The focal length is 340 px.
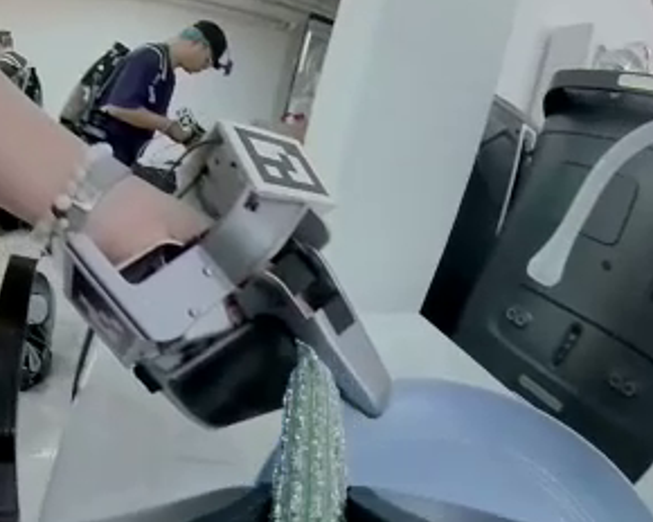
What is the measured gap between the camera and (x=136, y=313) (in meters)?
0.12

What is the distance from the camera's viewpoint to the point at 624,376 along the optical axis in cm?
42.8

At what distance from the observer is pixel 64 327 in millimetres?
1572

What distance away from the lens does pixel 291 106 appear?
2.13 meters

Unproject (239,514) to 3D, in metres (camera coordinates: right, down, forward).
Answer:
(-0.022, 0.063, 0.069)

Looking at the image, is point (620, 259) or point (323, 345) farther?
point (620, 259)

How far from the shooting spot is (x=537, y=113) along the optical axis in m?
1.63

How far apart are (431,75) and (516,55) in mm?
1551

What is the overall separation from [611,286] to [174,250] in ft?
2.09

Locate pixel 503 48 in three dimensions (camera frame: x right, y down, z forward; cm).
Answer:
(29.9, -37.6, 52.1)

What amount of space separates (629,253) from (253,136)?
1.965 feet

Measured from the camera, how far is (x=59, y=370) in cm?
129.4

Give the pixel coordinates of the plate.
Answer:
(507,437)

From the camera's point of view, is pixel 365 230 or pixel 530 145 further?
pixel 530 145

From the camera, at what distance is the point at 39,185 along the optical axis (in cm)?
14.7

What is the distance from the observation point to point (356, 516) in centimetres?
7.7

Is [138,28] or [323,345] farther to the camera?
[138,28]

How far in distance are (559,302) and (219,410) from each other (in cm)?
61.9
